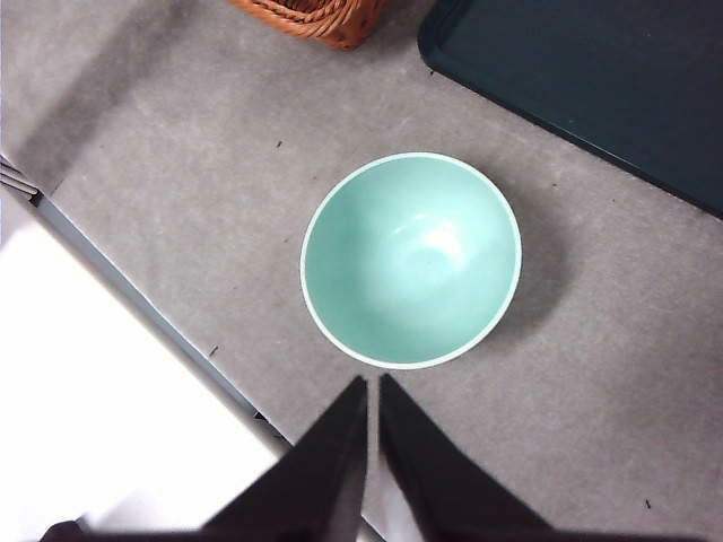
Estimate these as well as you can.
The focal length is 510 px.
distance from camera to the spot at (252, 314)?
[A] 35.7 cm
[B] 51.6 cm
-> [A]
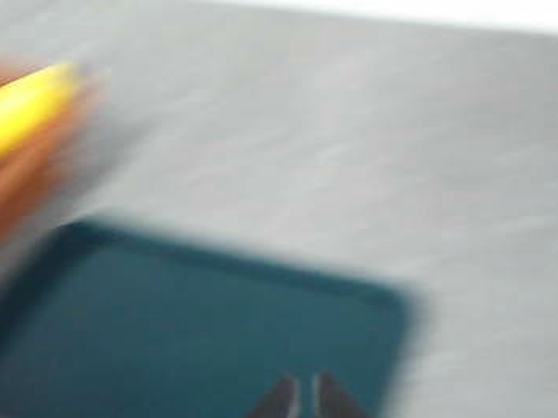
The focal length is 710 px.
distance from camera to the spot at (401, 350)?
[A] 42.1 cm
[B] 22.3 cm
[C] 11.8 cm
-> [A]
